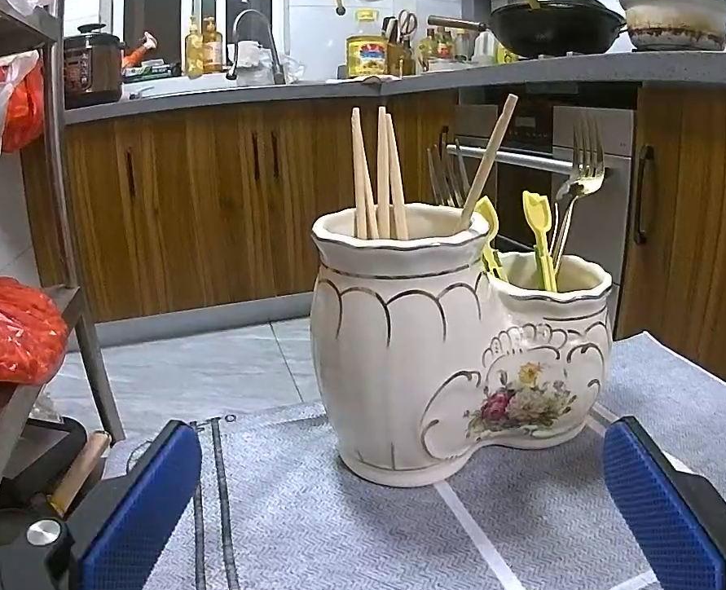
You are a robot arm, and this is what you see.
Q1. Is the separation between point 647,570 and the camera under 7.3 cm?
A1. no

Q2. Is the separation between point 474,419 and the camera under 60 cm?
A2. yes

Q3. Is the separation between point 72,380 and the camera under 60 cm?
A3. no

